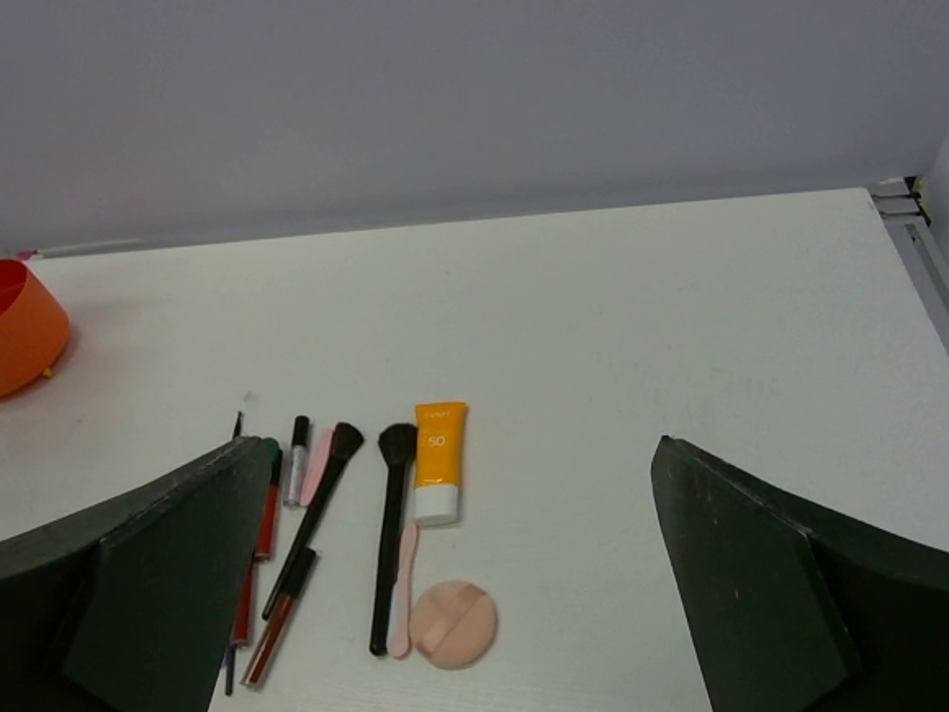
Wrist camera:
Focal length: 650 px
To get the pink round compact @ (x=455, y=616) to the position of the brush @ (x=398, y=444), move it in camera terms 0.048 m left, 0.106 m up and 0.098 m forward.
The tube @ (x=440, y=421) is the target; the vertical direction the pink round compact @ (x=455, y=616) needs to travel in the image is up.
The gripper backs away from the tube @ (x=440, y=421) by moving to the right.
